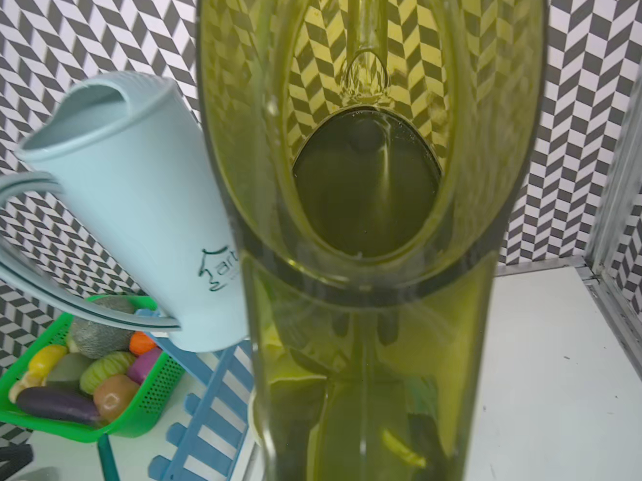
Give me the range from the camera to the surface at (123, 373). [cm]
60.8 cm
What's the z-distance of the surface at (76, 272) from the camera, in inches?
29.9 in
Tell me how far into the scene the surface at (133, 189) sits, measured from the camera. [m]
0.203 m
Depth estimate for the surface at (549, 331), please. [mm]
520 mm
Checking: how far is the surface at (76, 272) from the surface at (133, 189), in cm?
72.0 cm
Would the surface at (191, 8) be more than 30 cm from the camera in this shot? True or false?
True
